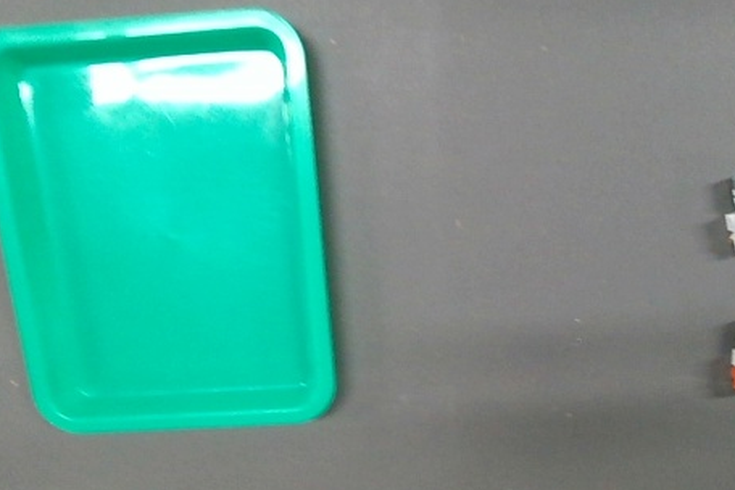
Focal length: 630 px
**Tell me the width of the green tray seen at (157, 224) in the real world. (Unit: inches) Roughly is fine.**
Something like 11 in.

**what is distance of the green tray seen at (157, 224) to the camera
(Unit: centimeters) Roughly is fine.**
Close to 53 cm.

